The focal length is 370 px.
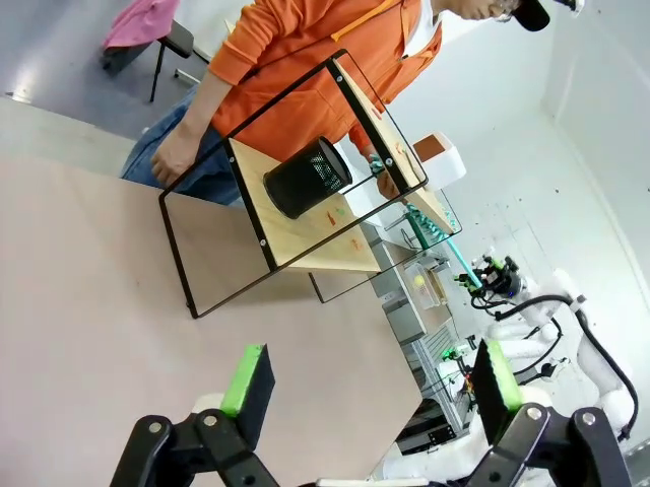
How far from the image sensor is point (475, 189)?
2.886m

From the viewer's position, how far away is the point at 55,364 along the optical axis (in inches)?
11.11

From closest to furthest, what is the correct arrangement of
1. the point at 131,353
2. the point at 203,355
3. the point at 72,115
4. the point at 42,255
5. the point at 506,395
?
the point at 506,395
the point at 42,255
the point at 131,353
the point at 203,355
the point at 72,115

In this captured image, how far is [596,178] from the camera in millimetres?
2486

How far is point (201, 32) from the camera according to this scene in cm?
191.2

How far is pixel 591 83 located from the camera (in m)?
2.136

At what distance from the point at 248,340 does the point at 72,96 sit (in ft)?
4.562

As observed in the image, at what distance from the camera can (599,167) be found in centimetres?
241.1

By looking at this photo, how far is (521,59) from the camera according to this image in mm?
2305

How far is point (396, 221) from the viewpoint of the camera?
1923 millimetres

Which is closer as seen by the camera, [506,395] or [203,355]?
[506,395]

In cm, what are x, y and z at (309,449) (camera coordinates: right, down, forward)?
(-2.6, 34.3, 56.4)

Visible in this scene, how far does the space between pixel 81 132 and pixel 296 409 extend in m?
1.355

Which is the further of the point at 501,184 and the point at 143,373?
the point at 501,184

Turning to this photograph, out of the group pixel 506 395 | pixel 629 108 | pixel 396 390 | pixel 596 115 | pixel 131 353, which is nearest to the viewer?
pixel 506 395

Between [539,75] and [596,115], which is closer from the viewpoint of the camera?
[596,115]

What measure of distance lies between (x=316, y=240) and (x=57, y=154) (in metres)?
1.144

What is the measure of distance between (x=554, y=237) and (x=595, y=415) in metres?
2.995

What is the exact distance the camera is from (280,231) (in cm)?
47.2

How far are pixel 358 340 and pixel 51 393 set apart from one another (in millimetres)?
814

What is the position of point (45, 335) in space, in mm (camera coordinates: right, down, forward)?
(-280, 87, 287)

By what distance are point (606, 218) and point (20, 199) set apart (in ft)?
10.885

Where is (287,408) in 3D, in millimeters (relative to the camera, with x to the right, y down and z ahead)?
(-62, 267, 577)
